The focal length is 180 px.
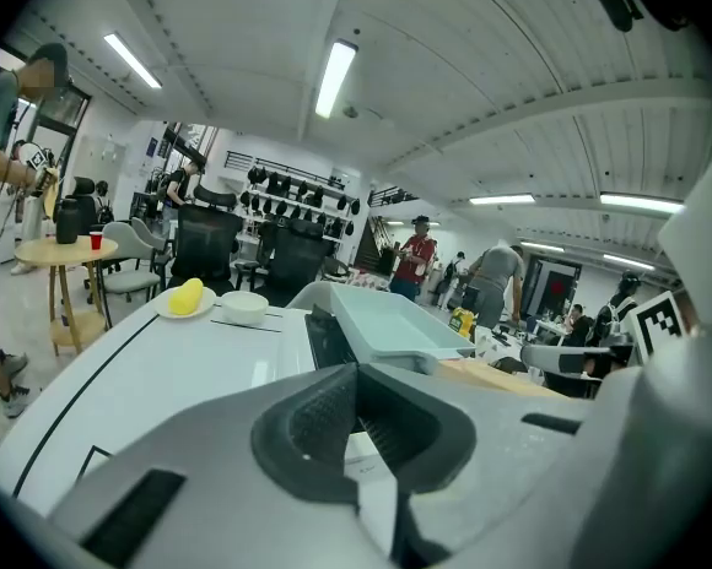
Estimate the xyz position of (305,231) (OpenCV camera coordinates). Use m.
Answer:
(-0.471, -0.493, 1.643)

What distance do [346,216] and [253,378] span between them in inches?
129.41

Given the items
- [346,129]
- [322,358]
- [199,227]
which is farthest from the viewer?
[346,129]

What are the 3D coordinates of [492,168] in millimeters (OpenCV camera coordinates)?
(2255, -1872, 2326)

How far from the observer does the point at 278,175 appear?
255.8 centimetres

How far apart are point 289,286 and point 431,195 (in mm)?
4156

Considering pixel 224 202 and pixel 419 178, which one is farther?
pixel 419 178

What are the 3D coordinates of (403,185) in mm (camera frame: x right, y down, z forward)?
(1095, -2266, 3887)

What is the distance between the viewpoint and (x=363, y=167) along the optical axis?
3.538 m

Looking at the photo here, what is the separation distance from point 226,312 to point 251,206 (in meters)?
3.004

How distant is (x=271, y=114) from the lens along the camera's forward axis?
89.89 inches

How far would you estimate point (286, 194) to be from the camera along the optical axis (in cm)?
272.8

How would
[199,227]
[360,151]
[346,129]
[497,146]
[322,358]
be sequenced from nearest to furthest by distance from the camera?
[322,358] → [199,227] → [497,146] → [346,129] → [360,151]

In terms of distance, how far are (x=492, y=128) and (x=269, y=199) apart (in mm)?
3151

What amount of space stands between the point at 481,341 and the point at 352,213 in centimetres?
272.7

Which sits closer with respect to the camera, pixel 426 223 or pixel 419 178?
pixel 426 223

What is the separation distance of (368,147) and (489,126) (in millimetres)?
2212

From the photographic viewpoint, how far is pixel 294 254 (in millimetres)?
1611

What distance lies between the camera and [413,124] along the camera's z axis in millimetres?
2030

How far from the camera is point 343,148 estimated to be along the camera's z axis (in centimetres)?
327.6

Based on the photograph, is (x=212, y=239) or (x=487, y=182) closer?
(x=212, y=239)

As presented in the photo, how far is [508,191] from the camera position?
2.736 m

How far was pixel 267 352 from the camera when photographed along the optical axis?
288mm
